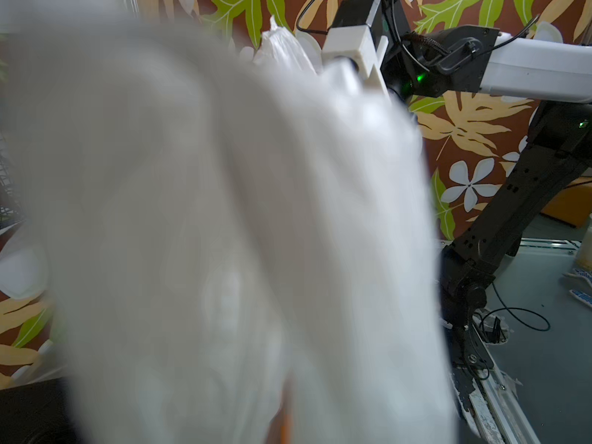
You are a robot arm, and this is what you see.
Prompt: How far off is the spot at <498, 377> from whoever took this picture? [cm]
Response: 42.8 centimeters

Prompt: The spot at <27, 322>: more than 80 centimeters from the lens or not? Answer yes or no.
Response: no

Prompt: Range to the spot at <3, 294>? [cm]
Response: 40.3 centimeters

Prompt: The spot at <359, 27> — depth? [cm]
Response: 16.6 centimeters

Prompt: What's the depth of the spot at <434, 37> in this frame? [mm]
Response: 267 millimeters

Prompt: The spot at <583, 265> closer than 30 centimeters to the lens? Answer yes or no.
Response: no

